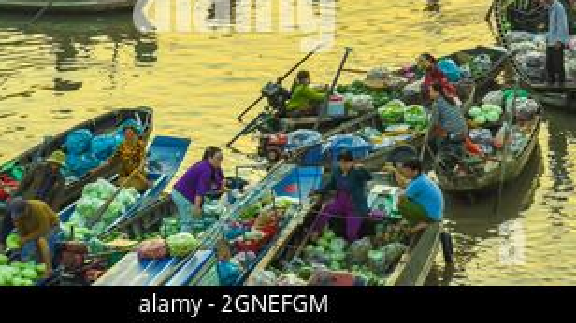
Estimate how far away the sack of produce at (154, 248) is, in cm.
2310.9
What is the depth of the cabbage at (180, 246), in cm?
2317.2
